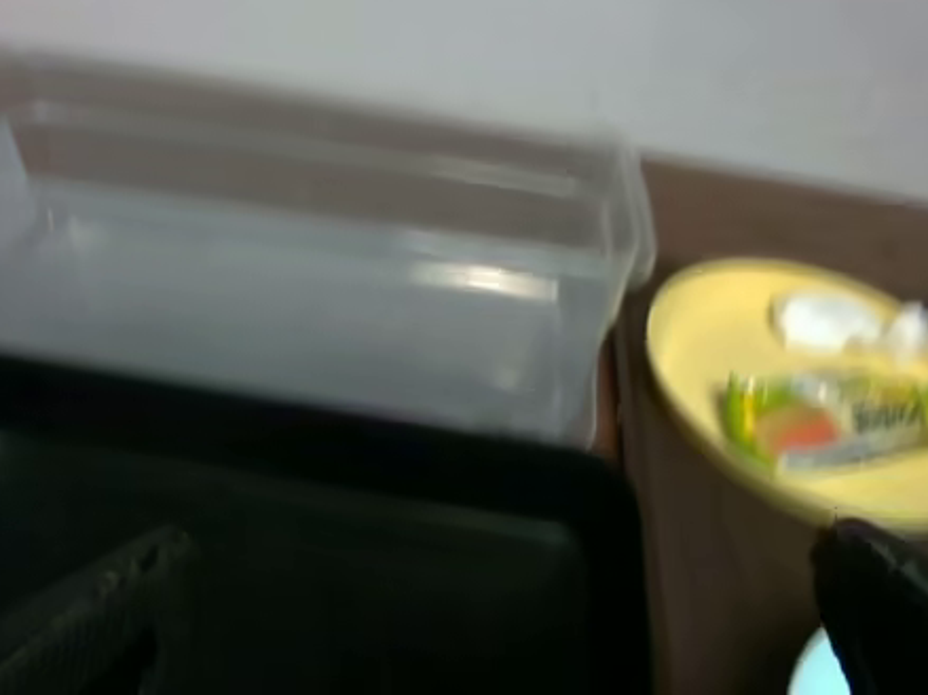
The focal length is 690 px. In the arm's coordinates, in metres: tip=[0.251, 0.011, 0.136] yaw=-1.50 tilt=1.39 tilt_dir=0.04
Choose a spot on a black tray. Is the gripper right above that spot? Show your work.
Black tray: pixel (246, 529)
Where the gripper would land: below the image
Gap right in the image ~ -0.073 m
Gap up in the image ~ 0.100 m
Image right, in the arm's axes = (cos(yaw), sin(yaw)) = (cos(-1.50), sin(-1.50)) = (0.071, -0.997)
Image up, in the arm's axes = (-sin(yaw), cos(yaw)) = (0.997, 0.071)
Move = gap right * image right + gap up * image up = -0.073 * (0.071, -0.997) + 0.100 * (0.997, 0.071) = (0.095, 0.080) m
Target = tip + move = (0.251, 0.011) + (0.095, 0.080) = (0.346, 0.091) m
Distance to move = sqrt(0.095**2 + 0.080**2) = 0.124 m
Lined up (within 0.02 m)? 0.124 >= 0.02, so no
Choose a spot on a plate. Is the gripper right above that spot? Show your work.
Plate: pixel (922, 474)
Where the gripper would land: below the image
Gap right in the image ~ 0.223 m
Gap up in the image ~ 0.157 m
Image right, in the arm's axes = (cos(yaw), sin(yaw)) = (cos(-1.50), sin(-1.50)) = (0.071, -0.997)
Image up, in the arm's axes = (-sin(yaw), cos(yaw)) = (0.997, 0.071)
Move = gap right * image right + gap up * image up = 0.223 * (0.071, -0.997) + 0.157 * (0.997, 0.071) = (0.172, -0.211) m
Target = tip + move = (0.251, 0.011) + (0.172, -0.211) = (0.423, -0.200) m
Distance to move = sqrt(0.172**2 + (-0.211)**2) = 0.272 m
Lined up (within 0.02 m)? 0.272 >= 0.02, so no
